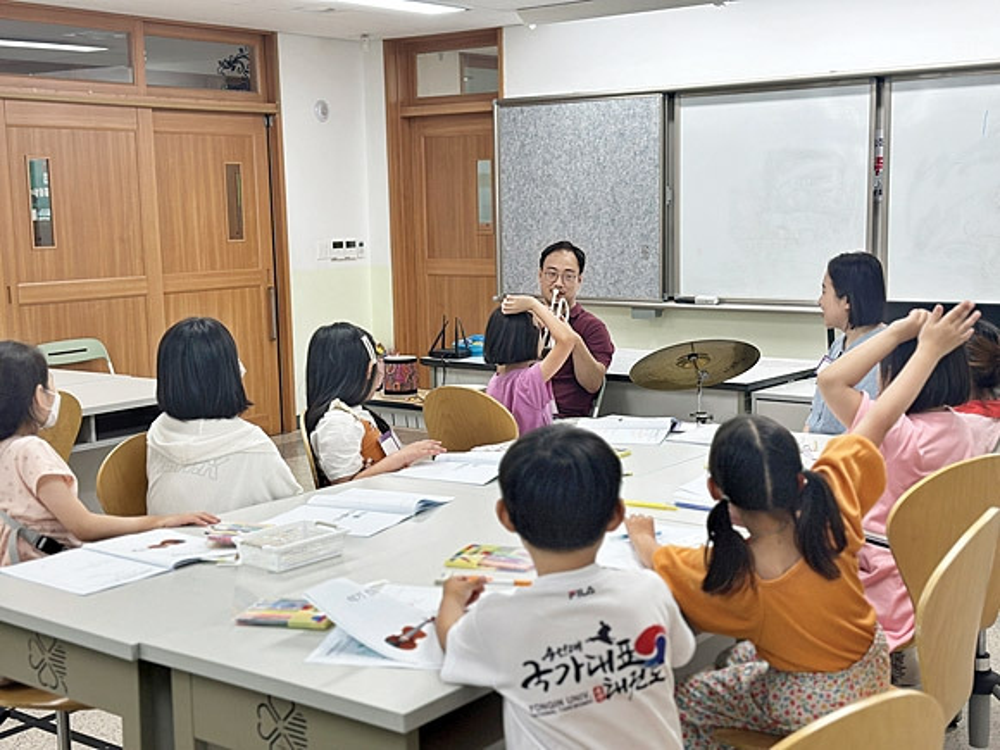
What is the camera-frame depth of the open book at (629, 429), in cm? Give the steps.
Opposite edges: (573, 422), (674, 422)
Physical span parallel to the image plane ≈ 29.0 cm
Span in pixels = 674 - 573 = 101 px
Focal length ≈ 1220 px
Distance from the camera = focal length * physical span / span in pixels = 1220 * 29.0 / 101 = 350.3 cm
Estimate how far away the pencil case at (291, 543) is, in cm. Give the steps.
Opposite edges: (237, 556), (344, 537)
Physical span parallel to the image plane ≈ 20.0 cm
Span in pixels = sqrt((344 - 237)^2 + (556 - 537)^2) = 109 px
Distance from the camera = focal length * physical span / span in pixels = 1220 * 20.0 / 109 = 223.9 cm
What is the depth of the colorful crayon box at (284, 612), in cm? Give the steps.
Opposite edges: (238, 615), (332, 622)
Physical span parallel to the image plane ≈ 14.8 cm
Span in pixels = sqrt((332 - 238)^2 + (622 - 615)^2) = 94 px
Distance from the camera = focal length * physical span / span in pixels = 1220 * 14.8 / 94 = 192.1 cm
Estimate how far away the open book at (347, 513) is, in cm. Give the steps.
Opposite edges: (265, 523), (452, 499)
Physical span parallel to the image plane ≈ 40.4 cm
Span in pixels = sqrt((452 - 265)^2 + (523 - 499)^2) = 189 px
Distance from the camera = focal length * physical span / span in pixels = 1220 * 40.4 / 189 = 260.8 cm
